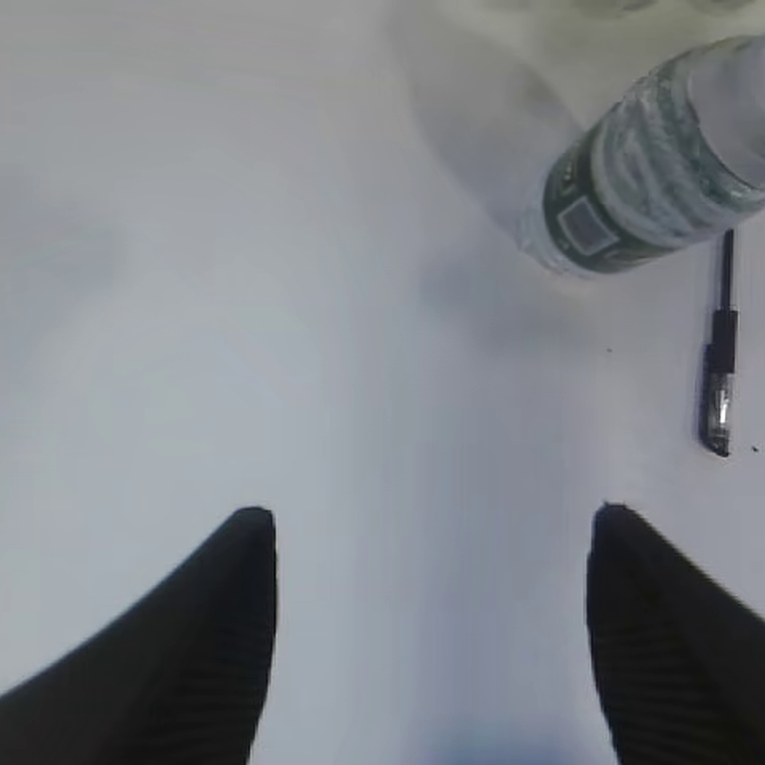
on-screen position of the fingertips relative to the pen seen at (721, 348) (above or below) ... below
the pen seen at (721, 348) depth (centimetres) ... 36.7
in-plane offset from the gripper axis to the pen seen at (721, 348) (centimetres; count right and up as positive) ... [13.7, -5.5]
